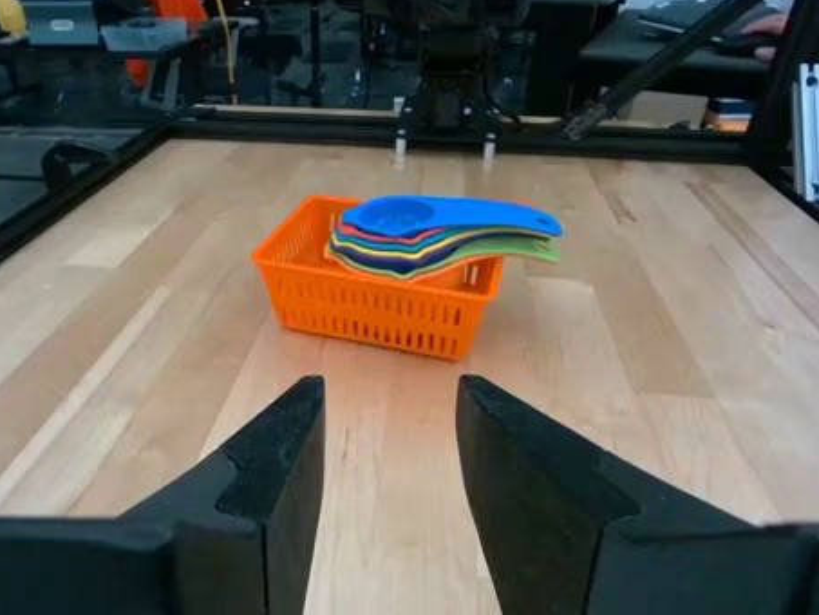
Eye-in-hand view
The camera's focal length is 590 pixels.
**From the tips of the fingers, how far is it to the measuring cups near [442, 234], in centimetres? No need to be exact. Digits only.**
25

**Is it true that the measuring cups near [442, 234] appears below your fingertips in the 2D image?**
no

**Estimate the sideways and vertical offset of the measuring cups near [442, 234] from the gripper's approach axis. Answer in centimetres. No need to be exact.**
right: 5 and down: 3

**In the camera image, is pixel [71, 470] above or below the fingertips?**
below

